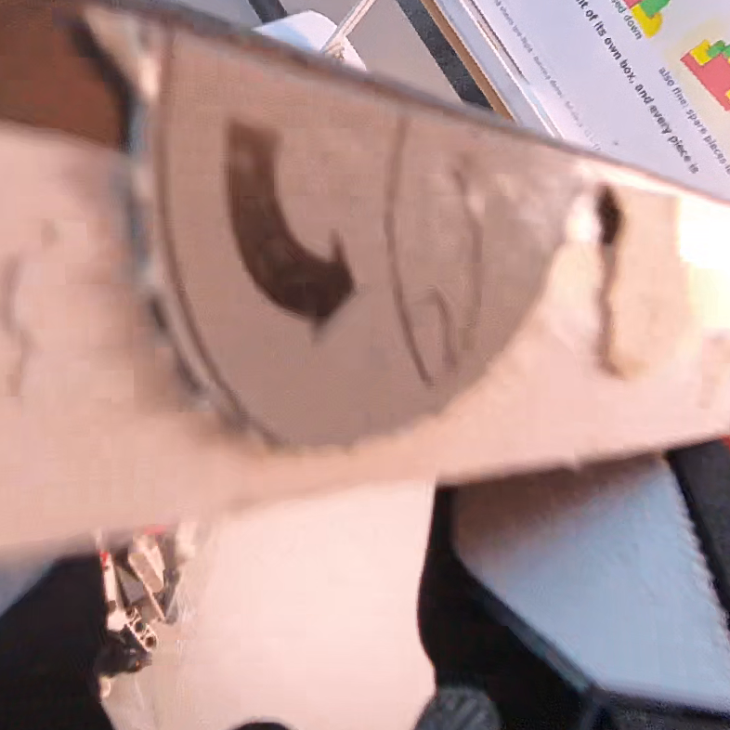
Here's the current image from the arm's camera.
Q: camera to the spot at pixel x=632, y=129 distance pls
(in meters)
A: 0.402 meters.
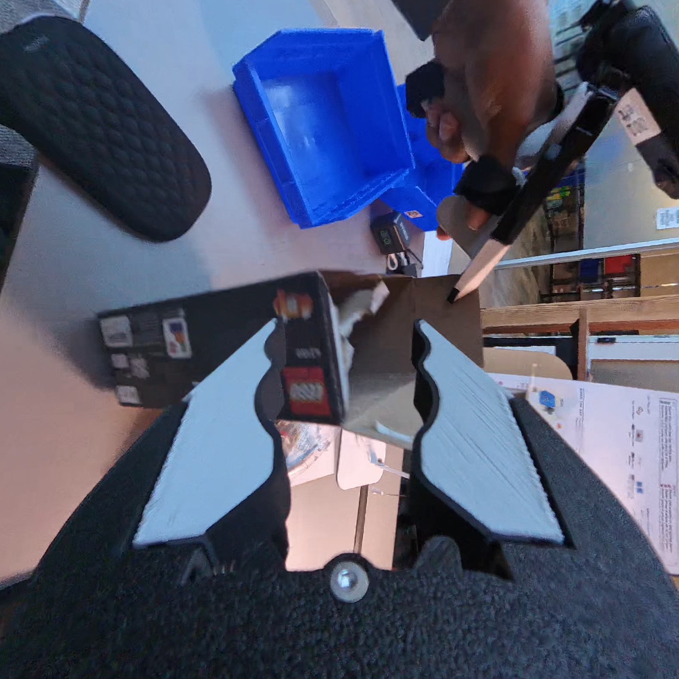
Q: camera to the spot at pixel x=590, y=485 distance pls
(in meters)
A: 0.067 meters.
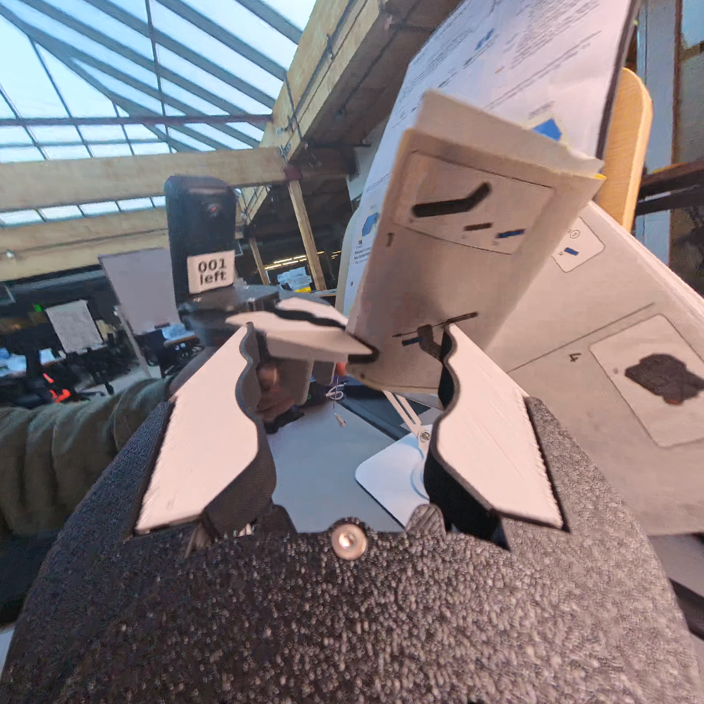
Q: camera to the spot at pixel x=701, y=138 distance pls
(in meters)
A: 2.267 meters.
